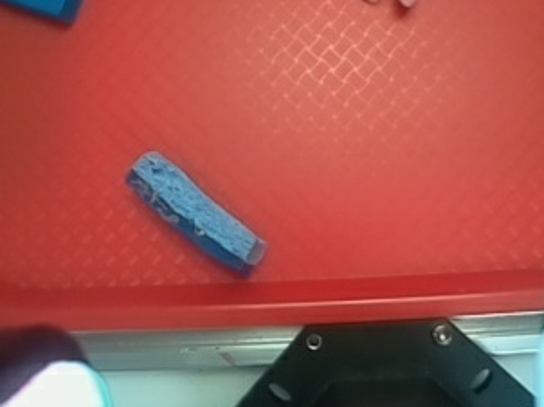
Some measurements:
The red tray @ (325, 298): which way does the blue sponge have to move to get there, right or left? right
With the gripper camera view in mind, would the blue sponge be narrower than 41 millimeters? yes
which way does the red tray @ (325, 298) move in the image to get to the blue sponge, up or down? up
